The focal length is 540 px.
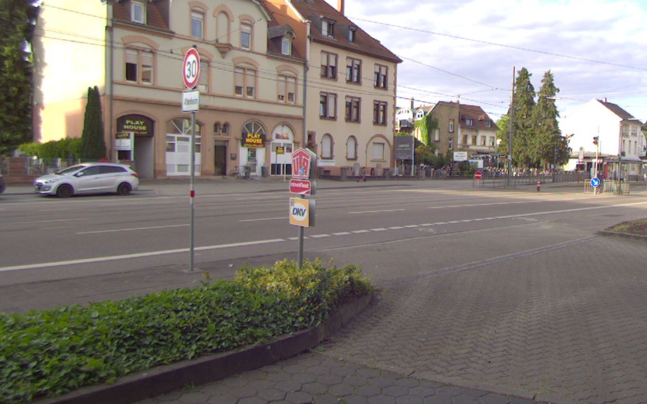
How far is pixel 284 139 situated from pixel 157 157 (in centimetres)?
1097

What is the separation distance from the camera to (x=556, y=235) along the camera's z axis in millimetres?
12855

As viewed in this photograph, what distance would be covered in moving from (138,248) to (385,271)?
4987 mm

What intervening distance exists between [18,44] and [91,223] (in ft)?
120

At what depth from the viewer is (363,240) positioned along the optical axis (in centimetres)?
1229

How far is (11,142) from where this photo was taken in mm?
41645

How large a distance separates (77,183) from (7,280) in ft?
63.3

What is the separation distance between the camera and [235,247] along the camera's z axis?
36.3 feet

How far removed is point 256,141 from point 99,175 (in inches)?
665

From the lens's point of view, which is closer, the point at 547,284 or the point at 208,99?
the point at 547,284

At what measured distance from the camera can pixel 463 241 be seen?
1194 cm

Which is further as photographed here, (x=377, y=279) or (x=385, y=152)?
(x=385, y=152)

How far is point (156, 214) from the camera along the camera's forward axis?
15705mm

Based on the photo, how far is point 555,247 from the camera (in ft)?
36.1

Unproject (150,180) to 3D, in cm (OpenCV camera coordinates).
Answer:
(-996, -120, 3246)

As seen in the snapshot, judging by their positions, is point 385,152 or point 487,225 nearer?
point 487,225

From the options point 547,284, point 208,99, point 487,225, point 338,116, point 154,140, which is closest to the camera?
point 547,284

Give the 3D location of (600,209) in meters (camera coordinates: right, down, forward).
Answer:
(10.94, 0.28, 20.46)

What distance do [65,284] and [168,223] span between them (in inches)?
268

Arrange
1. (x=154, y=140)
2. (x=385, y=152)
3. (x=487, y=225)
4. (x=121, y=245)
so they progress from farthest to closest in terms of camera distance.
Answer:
1. (x=385, y=152)
2. (x=154, y=140)
3. (x=487, y=225)
4. (x=121, y=245)

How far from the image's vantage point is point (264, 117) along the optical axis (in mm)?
42145

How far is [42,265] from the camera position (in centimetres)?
920

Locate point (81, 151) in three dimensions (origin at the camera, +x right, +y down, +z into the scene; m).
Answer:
(-14.02, -2.86, 32.85)
